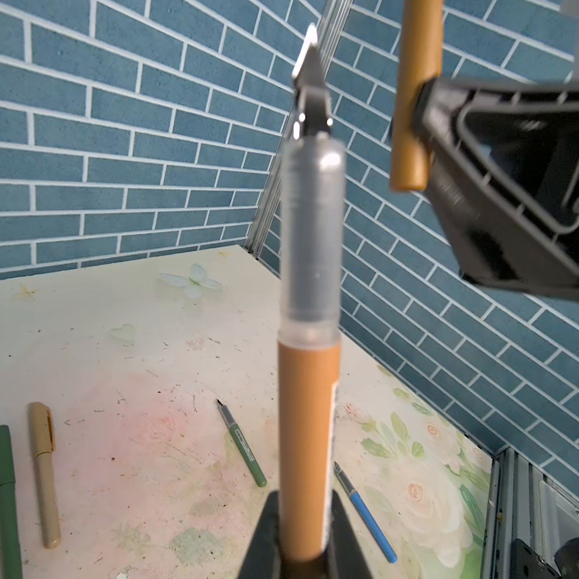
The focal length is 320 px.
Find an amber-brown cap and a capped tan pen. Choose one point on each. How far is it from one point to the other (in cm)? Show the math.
Amber-brown cap: at (409, 99), depth ~ 9.2 cm
Capped tan pen: at (45, 476), depth ~ 30.4 cm
Difference across the image ~ 33.4 cm
Depth difference = 30.4 - 9.2 = 21.2 cm
Straight-line distance = sqrt(difference across the image**2 + depth difference**2) = sqrt(33.4**2 + 21.2**2) = 39.6 cm
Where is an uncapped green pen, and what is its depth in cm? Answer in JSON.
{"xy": [245, 447], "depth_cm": 41.0}
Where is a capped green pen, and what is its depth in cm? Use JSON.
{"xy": [2, 491], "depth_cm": 28.3}
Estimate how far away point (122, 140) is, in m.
0.470
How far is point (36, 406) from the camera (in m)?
0.344
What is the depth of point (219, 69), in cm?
52.1
